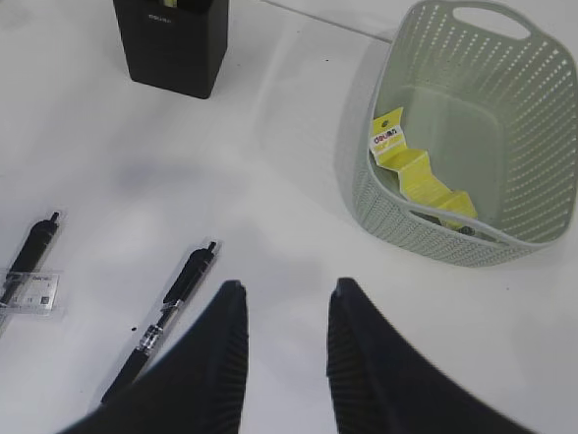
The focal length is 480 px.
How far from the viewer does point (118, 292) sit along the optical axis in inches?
14.20

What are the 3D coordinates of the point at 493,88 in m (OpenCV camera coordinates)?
(0.195, -0.123, 0.457)

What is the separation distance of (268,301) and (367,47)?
0.284 meters

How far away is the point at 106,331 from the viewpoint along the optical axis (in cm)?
34.9

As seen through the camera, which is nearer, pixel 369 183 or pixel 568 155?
pixel 369 183

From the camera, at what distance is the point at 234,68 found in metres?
0.460

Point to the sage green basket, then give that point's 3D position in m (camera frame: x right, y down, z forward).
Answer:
(553, 102), at (0.226, -0.097, 0.409)

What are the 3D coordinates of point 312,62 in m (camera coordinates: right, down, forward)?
(0.023, -0.154, 0.475)

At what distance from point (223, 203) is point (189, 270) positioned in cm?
6.6

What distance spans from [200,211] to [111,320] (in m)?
0.105

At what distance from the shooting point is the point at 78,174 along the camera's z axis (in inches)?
15.56

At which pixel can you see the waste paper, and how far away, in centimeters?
(417, 168), 42.1 centimeters

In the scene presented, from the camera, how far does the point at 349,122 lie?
451mm

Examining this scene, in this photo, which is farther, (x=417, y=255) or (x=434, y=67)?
(x=434, y=67)

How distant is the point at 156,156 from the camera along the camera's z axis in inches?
16.18

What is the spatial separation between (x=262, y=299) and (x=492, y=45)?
0.300 m

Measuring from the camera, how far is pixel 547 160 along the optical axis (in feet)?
1.296

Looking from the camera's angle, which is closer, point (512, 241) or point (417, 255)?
point (512, 241)

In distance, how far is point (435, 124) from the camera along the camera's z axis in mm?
461
